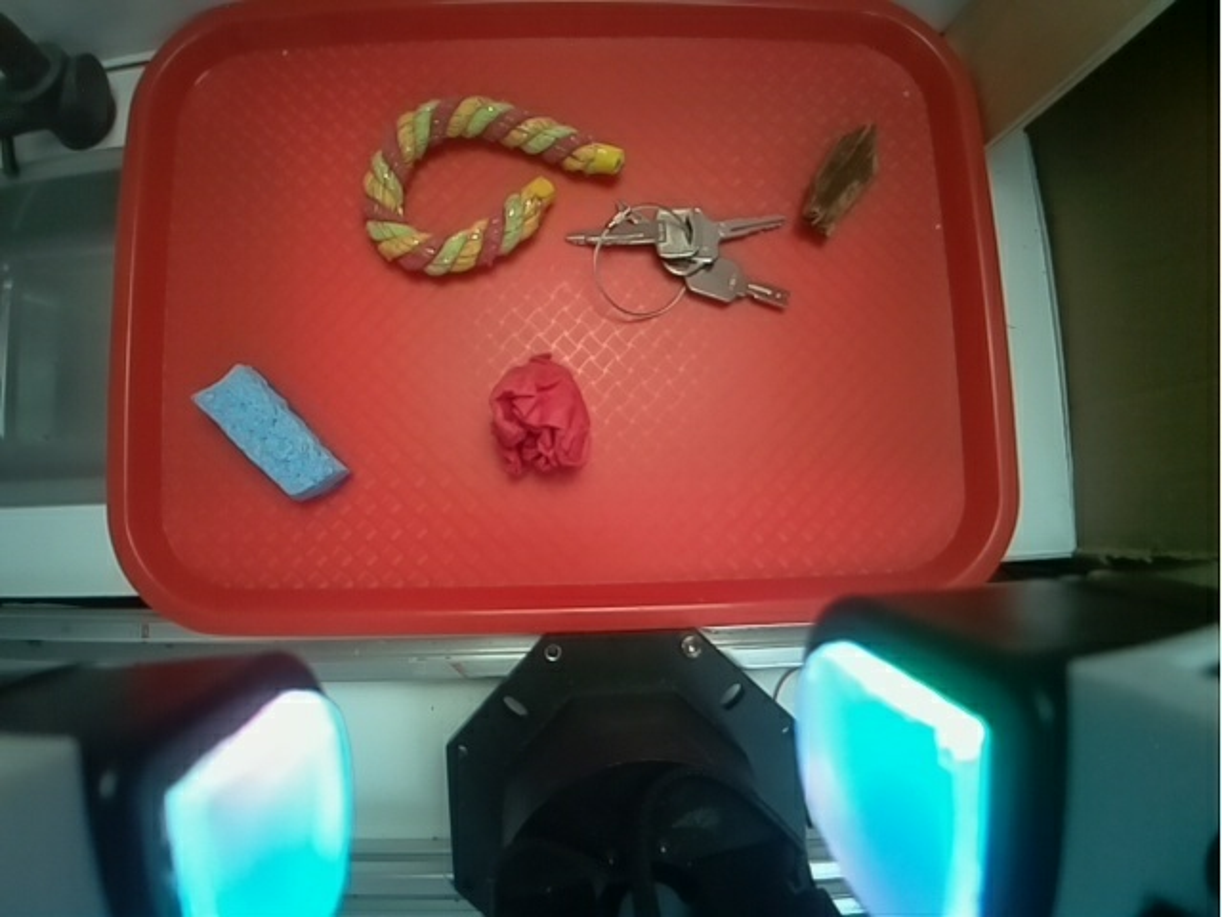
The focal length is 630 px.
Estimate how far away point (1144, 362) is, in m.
0.25
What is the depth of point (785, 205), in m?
0.29
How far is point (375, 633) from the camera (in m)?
0.26
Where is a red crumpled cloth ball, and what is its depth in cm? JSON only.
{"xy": [537, 415], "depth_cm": 24.2}
